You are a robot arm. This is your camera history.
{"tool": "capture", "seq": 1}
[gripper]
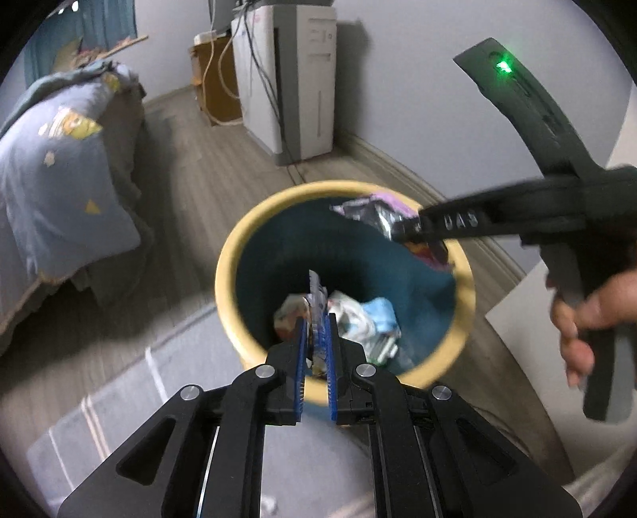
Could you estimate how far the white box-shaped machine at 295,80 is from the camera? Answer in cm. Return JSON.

{"estimate_cm": 57.7}

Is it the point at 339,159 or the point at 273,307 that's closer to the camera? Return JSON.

{"estimate": "point at 273,307"}

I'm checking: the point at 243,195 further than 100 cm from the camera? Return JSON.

{"estimate": false}

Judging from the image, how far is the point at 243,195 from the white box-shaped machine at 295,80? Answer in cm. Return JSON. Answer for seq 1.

{"estimate_cm": 39.3}

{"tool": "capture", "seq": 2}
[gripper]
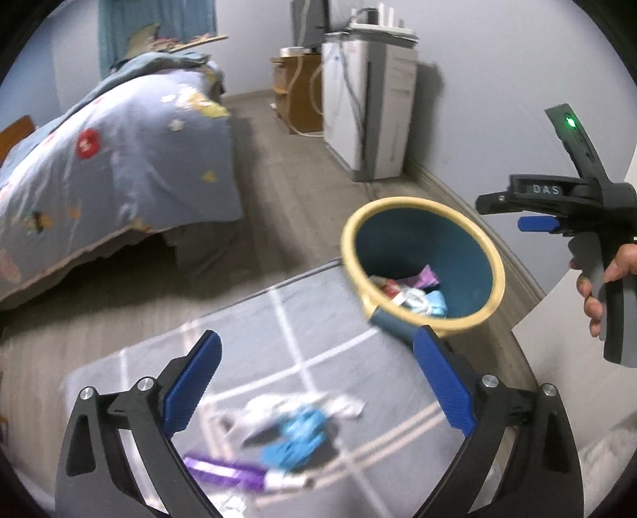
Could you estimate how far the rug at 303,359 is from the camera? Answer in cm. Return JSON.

{"estimate_cm": 26.4}

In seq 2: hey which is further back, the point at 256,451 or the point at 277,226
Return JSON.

{"estimate": "point at 277,226"}

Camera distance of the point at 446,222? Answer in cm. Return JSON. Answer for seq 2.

{"estimate_cm": 39.9}

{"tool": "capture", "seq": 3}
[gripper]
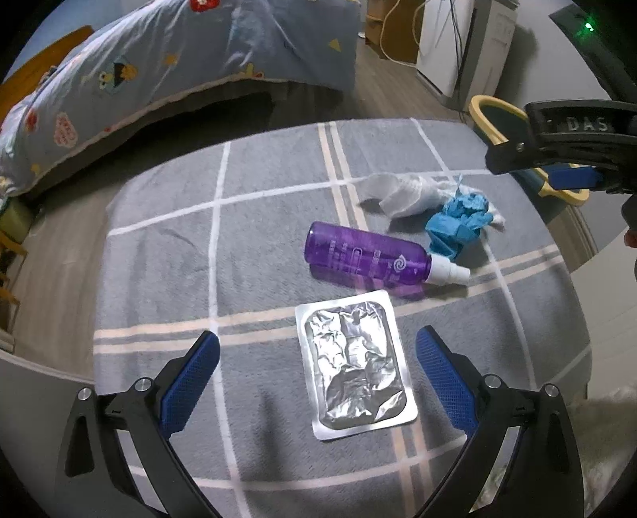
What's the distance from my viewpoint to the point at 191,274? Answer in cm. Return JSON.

{"estimate_cm": 18.8}

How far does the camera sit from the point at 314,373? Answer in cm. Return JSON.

{"estimate_cm": 15.0}

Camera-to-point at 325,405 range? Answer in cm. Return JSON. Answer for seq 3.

{"estimate_cm": 14.1}

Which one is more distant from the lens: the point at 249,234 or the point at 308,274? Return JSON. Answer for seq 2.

{"estimate": "point at 249,234"}

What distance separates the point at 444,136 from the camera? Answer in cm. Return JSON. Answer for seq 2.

{"estimate_cm": 71.5}

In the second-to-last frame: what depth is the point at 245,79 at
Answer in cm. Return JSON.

{"estimate_cm": 219.1}

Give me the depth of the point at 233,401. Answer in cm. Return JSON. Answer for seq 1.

{"estimate_cm": 6.0}

